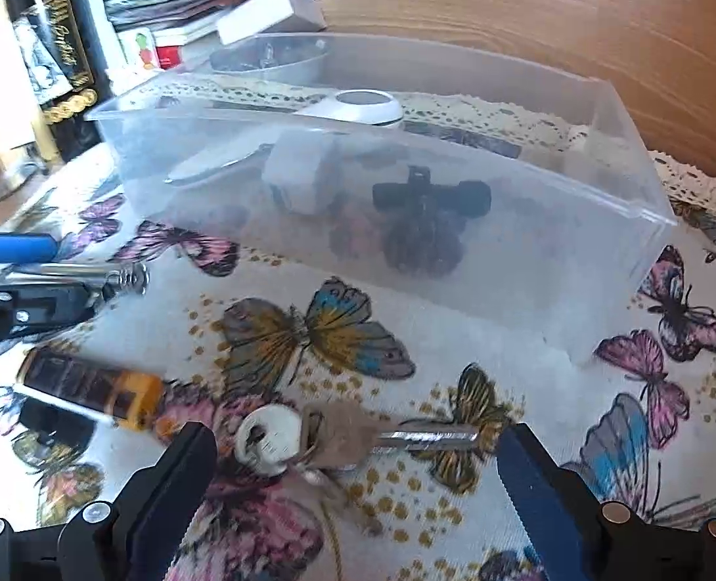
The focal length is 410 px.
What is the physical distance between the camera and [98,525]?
0.186 feet

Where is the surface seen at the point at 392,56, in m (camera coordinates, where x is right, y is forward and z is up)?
(0.023, 0.245, 0.161)

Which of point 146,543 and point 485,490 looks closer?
point 146,543

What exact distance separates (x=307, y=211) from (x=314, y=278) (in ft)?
0.11

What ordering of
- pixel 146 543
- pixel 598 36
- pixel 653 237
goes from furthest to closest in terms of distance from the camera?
pixel 598 36 > pixel 653 237 > pixel 146 543

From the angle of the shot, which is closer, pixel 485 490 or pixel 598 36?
pixel 485 490

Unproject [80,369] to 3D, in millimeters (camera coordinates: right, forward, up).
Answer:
(-113, 135, -30)

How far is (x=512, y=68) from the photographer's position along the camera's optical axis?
21.6 cm

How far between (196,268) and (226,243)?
21 millimetres

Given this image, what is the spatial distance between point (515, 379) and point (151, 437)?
13.7cm

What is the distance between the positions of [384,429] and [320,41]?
0.26 meters

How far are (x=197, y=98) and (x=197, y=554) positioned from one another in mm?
326

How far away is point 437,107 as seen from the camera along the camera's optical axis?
11.18 inches

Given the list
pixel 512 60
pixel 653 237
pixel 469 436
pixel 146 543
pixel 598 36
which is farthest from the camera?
pixel 598 36

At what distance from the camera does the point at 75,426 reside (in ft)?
0.41

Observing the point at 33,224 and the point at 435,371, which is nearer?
the point at 435,371

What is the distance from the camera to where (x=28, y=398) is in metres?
0.13

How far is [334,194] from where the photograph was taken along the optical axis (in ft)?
0.48

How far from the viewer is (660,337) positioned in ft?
0.50

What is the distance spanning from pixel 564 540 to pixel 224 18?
1.286ft

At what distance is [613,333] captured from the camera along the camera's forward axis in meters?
0.15

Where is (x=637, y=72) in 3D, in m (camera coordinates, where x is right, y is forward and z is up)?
(0.244, 0.256, 0.199)

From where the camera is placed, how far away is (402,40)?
0.23m
